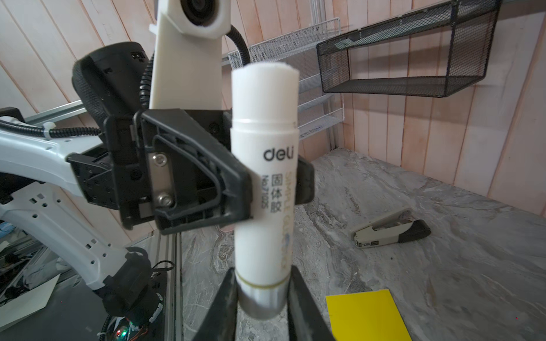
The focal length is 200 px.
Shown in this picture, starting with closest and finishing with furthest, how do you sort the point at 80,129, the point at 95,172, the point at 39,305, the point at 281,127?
the point at 281,127 < the point at 95,172 < the point at 80,129 < the point at 39,305

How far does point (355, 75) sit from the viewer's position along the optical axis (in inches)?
26.50

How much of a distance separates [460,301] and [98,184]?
52.1 cm

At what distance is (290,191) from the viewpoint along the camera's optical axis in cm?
7.0

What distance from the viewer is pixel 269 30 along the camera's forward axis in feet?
2.12

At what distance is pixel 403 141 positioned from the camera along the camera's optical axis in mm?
619

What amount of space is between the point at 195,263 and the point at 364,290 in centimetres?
40.3

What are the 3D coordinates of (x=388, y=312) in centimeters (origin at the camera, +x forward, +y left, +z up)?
(33.6, -18.7, -21.8)

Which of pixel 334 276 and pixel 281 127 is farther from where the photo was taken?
pixel 334 276

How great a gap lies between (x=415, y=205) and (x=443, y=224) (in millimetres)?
68

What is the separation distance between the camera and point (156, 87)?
11.7cm

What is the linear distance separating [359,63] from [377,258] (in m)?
0.55

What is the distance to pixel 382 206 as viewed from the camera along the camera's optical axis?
52.4 centimetres

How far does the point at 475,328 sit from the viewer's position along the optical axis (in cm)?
30.2

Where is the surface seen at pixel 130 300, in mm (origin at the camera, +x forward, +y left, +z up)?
(349, 266, -227)

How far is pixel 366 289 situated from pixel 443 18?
43.8cm

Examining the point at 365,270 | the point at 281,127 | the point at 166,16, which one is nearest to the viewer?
the point at 281,127

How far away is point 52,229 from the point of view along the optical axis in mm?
291

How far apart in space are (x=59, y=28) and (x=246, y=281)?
737 mm

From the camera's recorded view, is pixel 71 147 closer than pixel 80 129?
Yes

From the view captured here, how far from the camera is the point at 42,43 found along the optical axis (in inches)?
17.15

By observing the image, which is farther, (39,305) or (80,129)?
(39,305)

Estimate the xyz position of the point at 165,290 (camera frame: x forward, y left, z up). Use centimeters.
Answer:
(46.4, 26.5, -27.4)
